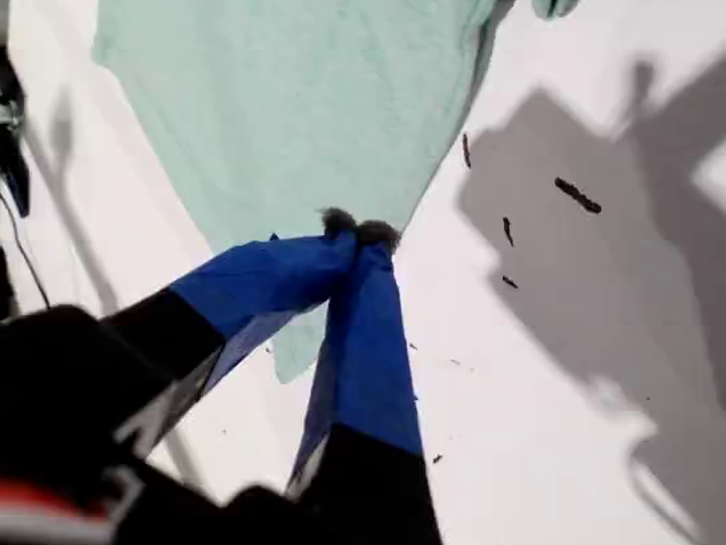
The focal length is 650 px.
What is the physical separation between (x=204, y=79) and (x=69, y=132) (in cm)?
19.8

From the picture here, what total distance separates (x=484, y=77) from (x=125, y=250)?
0.298m

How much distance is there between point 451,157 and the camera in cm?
21.9

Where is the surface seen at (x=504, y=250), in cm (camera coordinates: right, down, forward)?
(4.5, -0.7, 21.0)

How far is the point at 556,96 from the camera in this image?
18.7 centimetres

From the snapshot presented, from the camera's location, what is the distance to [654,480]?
0.191m

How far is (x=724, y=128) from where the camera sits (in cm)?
15.8

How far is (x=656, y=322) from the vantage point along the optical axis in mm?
180

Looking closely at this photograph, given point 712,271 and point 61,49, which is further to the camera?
point 61,49

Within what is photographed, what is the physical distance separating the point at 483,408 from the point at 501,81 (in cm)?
11.0

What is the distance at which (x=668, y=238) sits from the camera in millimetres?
173

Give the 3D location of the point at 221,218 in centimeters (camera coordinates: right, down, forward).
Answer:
(-7.1, -2.7, 32.5)

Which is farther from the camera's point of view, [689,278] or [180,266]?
[180,266]

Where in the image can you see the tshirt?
(305, 84)

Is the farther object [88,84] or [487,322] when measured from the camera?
[88,84]

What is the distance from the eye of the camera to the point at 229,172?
0.312 m

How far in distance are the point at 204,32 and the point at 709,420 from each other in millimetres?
255

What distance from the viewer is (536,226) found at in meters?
0.200
